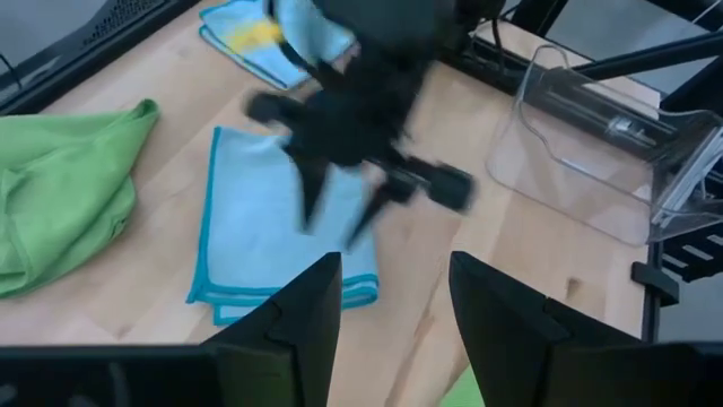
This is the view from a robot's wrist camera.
How far does the camera sit from the folded light blue microfiber towel at (x=277, y=221)?
=> about 40.0 cm
So how far away from us is the surface at (x=465, y=18) in this picture?
=> about 54.3 cm
Determine whether the surface at (x=491, y=158) is positioned farther from the camera than the surface at (x=399, y=244). True or false?
=> true
Out of the surface at (x=332, y=210) and the surface at (x=259, y=109), which is closer in?
=> the surface at (x=259, y=109)
I'd like to know the distance between the surface at (x=491, y=158) and the folded light blue microfiber towel at (x=277, y=221).
=> about 29.6 cm
Can you tell if the surface at (x=194, y=166) is more than 69 cm away from the camera? True or false?
=> false
Along the viewing direction, how far away is the surface at (x=538, y=235)?
=> about 44.9 cm
